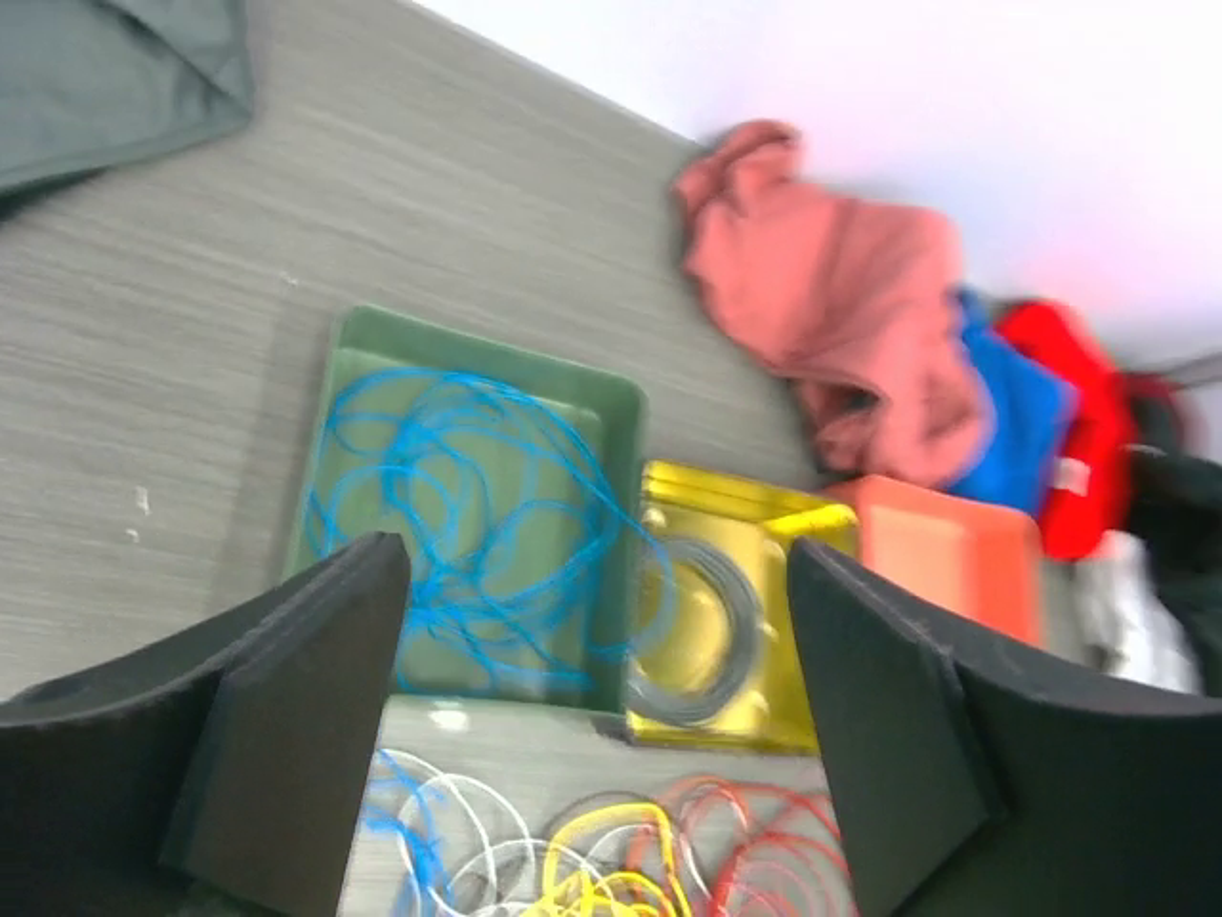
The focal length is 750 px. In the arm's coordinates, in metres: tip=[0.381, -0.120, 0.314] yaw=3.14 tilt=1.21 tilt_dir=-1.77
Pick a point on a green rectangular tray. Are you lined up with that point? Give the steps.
Green rectangular tray: at (600, 402)
Spot straight below the gripper: (344, 633)
Gap right in the picture ≈ 0.140 m
Gap up in the picture ≈ 0.147 m
Picture right, in the arm's axes = (cos(yaw), sin(yaw)) = (cos(3.14), sin(3.14)) = (-1.000, 0.002)
Picture up, in the arm's axes = (-sin(yaw), cos(yaw)) = (-0.002, -1.000)
Move = gap right × picture right + gap up × picture up = 0.140 × (-1.000, 0.002) + 0.147 × (-0.002, -1.000) = (-0.140, -0.147) m
New position = tip + move = (0.381, -0.120) + (-0.140, -0.147) = (0.241, -0.267) m
Length of the move = √((-0.140)² + (-0.147)²) = 0.203 m
Lined up (within 0.02 m)? 0.203 ≥ 0.02, so no
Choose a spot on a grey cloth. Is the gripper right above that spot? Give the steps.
Grey cloth: at (107, 81)
Spot straight below the gripper: (344, 633)
Gap right in the picture ≈ -0.147 m
Gap up in the picture ≈ 0.269 m
Picture right, in the arm's axes = (cos(yaw), sin(yaw)) = (cos(3.14), sin(3.14)) = (-1.000, 0.002)
Picture up, in the arm's axes = (-sin(yaw), cos(yaw)) = (-0.002, -1.000)
Move = gap right × picture right + gap up × picture up = -0.147 × (-1.000, 0.002) + 0.269 × (-0.002, -1.000) = (0.146, -0.269) m
New position = tip + move = (0.381, -0.120) + (0.146, -0.269) = (0.527, -0.389) m
Length of the move = √(0.146² + (-0.269)²) = 0.306 m
Lined up (within 0.02 m)? 0.306 ≥ 0.02, so no
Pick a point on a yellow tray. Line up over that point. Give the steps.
Yellow tray: at (749, 520)
Spot straight below the gripper: (344, 633)
Gap right in the picture ≈ 0.273 m
Gap up in the picture ≈ 0.087 m
Picture right, in the arm's axes = (cos(yaw), sin(yaw)) = (cos(3.14), sin(3.14)) = (-1.000, 0.002)
Picture up, in the arm's axes = (-sin(yaw), cos(yaw)) = (-0.002, -1.000)
Move = gap right × picture right + gap up × picture up = 0.273 × (-1.000, 0.002) + 0.087 × (-0.002, -1.000) = (-0.273, -0.086) m
New position = tip + move = (0.381, -0.120) + (-0.273, -0.086) = (0.108, -0.206) m
Length of the move = √((-0.273)² + (-0.086)²) = 0.286 m
Lined up before the move (within 0.02 m)? 0.286 ≥ 0.02, so no
